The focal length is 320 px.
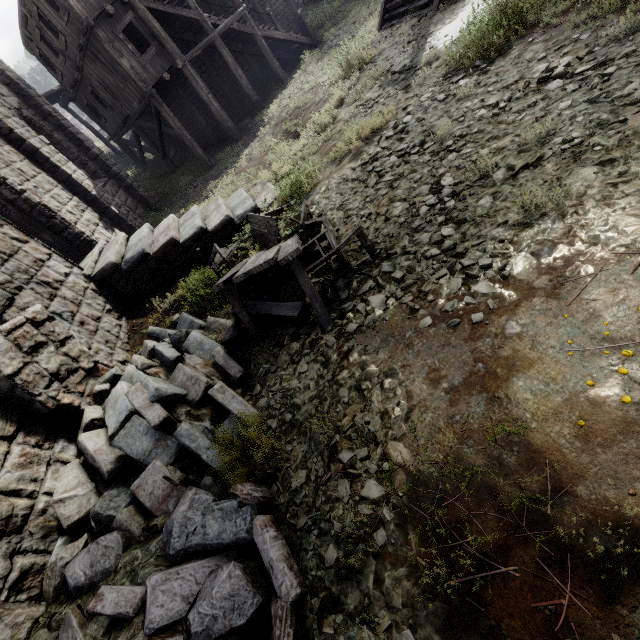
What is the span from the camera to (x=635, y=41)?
4.34m

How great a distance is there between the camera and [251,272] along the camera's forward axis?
474cm

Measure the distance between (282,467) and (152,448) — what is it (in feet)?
6.10

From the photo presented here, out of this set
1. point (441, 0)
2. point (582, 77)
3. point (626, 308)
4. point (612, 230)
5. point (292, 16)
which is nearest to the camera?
point (626, 308)

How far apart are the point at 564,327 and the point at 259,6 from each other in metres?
25.3

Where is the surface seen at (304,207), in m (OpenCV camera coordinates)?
(-0.29, -2.09, 5.95)

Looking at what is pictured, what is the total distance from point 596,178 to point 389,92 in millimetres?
6812

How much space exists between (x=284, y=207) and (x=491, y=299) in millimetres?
5718

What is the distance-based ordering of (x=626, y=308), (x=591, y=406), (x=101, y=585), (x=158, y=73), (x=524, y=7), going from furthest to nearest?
(x=158, y=73)
(x=524, y=7)
(x=101, y=585)
(x=626, y=308)
(x=591, y=406)

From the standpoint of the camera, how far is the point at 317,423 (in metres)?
3.52

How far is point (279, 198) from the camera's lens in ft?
28.3

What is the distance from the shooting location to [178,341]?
5719 mm

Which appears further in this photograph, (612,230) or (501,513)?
(612,230)

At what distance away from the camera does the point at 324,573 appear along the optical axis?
2.76 m

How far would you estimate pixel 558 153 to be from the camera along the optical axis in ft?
13.1

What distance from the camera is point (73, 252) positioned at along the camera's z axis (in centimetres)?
924

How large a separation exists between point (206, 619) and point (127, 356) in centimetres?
601

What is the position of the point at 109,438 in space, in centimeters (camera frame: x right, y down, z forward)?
(-302, 170, 459)

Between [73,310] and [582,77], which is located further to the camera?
[73,310]

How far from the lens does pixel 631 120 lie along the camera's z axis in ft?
12.0

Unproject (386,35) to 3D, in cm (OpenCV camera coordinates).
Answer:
(251, -1072, 1205)

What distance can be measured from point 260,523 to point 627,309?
379 cm

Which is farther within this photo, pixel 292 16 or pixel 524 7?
pixel 292 16
